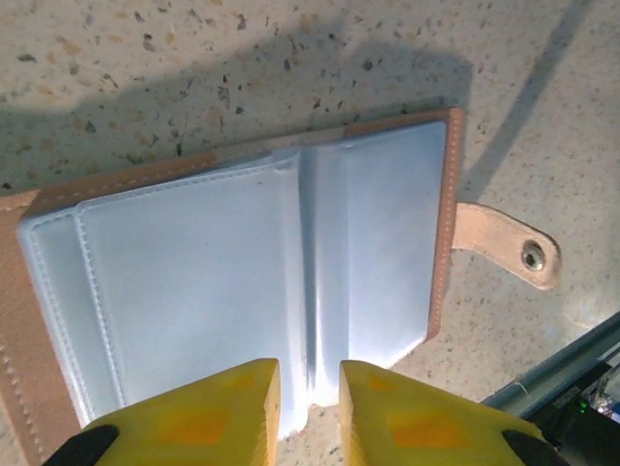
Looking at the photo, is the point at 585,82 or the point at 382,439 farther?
the point at 585,82

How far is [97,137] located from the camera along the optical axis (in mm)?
95

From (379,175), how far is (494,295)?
143 mm

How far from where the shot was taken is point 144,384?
11.1cm

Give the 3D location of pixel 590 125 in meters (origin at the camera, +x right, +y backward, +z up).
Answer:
(0.163, -0.254, 0.062)

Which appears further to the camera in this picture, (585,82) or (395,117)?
(585,82)

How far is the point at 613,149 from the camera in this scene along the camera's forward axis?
0.290 meters

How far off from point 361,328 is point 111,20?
0.392ft

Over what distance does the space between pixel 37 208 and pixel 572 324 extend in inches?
14.94

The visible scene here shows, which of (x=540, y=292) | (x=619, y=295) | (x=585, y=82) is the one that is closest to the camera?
(x=585, y=82)

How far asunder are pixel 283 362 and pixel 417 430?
0.235ft

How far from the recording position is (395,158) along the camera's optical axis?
0.464 feet

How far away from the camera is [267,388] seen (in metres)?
0.076

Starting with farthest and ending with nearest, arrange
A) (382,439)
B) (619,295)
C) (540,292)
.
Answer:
(619,295), (540,292), (382,439)

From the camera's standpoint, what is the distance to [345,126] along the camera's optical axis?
0.135 meters

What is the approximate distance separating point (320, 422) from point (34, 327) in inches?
4.80

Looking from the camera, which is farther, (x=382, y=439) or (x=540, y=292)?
(x=540, y=292)

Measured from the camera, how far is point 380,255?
15.2 cm

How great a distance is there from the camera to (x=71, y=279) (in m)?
0.093

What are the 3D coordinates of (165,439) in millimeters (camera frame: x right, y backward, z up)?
(-22, -67, -32)

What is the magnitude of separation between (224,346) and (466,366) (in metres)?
0.176

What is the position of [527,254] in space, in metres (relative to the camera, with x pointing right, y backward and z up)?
(0.081, -0.164, -0.008)

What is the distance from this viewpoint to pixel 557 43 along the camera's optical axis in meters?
0.203
